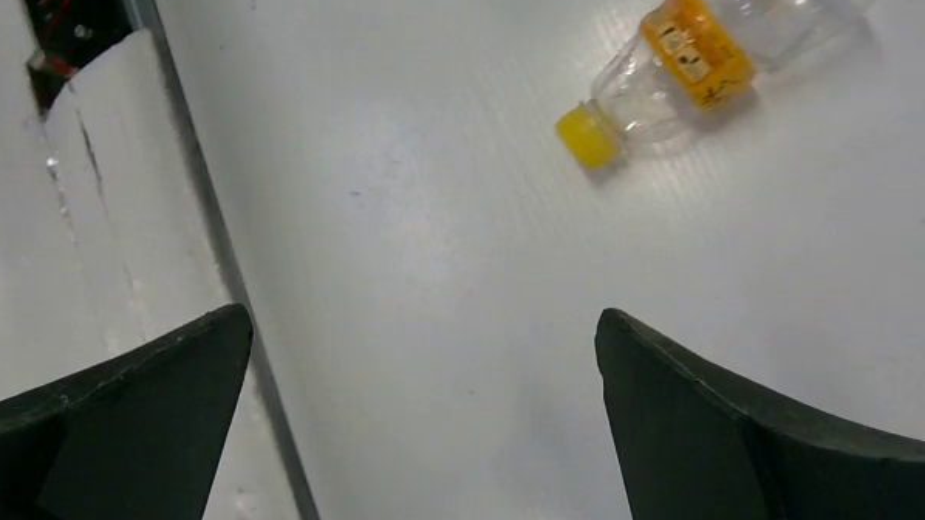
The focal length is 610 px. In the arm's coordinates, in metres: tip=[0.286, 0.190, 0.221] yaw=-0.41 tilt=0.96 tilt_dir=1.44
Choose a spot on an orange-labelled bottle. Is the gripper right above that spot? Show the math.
Orange-labelled bottle: pixel (709, 39)
Spot straight below the gripper: (570, 289)
Offset right in the image ≈ 0.072 m
Offset up in the image ≈ 0.113 m
Image right, in the arm's axes = (cos(yaw), sin(yaw)) = (cos(-0.41), sin(-0.41)) = (0.917, -0.399)
Image up, in the arm's axes = (-sin(yaw), cos(yaw)) = (0.399, 0.917)
Move = offset right · image right + offset up · image up = 0.072 · (0.917, -0.399) + 0.113 · (0.399, 0.917) = (0.111, 0.075) m
Target = tip + move = (0.286, 0.190) + (0.111, 0.075) = (0.397, 0.265) m
Distance to move = √(0.111² + 0.075²) = 0.134 m
Lined up (within 0.02 m)? 0.134 ≥ 0.02, so no
